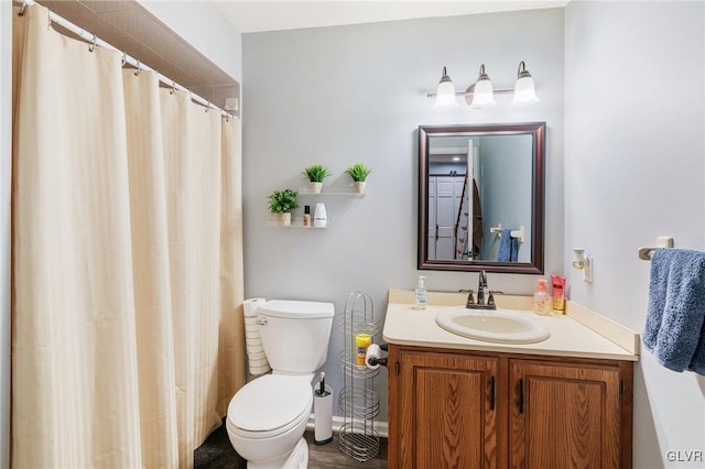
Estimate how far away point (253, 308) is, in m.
1.94
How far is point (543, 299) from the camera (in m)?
1.71
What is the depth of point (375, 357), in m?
1.62
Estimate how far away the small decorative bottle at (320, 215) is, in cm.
190.3
